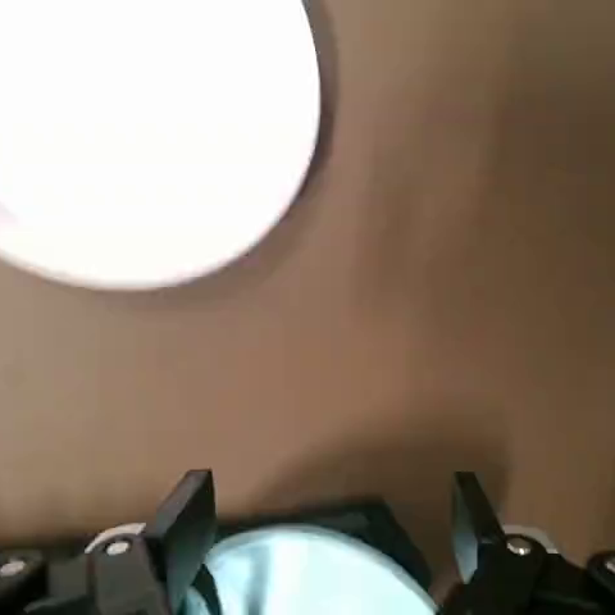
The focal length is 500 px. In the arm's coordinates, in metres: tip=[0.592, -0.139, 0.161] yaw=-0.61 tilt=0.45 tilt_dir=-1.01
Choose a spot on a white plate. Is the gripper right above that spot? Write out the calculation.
White plate: at (135, 137)
Where the gripper would land: (241, 336)
Offset right in the picture ~ -0.045 m
Offset up in the picture ~ 0.110 m
Picture right, in the arm's axes = (cos(yaw), sin(yaw)) = (cos(-0.61), sin(-0.61)) = (0.820, -0.573)
Picture up, in the arm's axes = (-sin(yaw), cos(yaw)) = (0.573, 0.820)
Move = offset right * picture right + offset up * picture up = -0.045 * (0.820, -0.573) + 0.110 * (0.573, 0.820) = (0.026, 0.116) m
New position = tip + move = (0.592, -0.139) + (0.026, 0.116) = (0.618, -0.023) m
Length of the move = sqrt(0.026**2 + 0.116**2) = 0.119 m
Lined up (within 0.02 m)? 0.119 >= 0.02, so no
